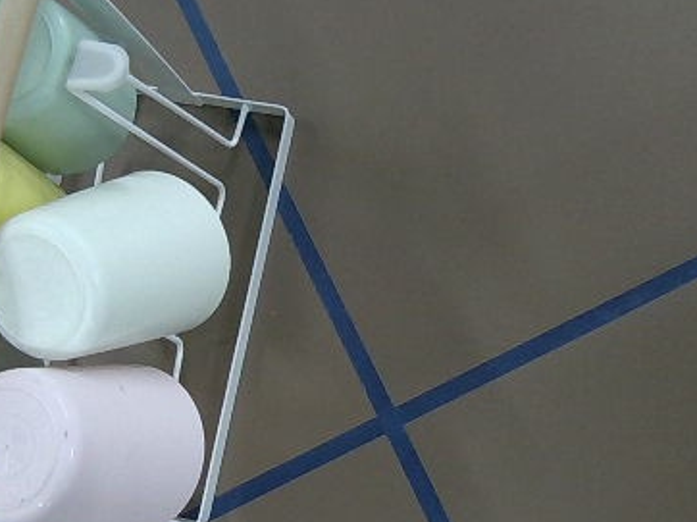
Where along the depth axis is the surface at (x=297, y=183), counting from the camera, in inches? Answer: approximately 19.3 inches
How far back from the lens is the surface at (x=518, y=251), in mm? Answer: approximately 462 millimetres
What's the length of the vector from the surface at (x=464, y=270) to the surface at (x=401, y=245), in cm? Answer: approximately 3.6 centimetres
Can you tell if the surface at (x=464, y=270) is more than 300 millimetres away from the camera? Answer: yep
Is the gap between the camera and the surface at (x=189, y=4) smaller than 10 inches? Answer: nope
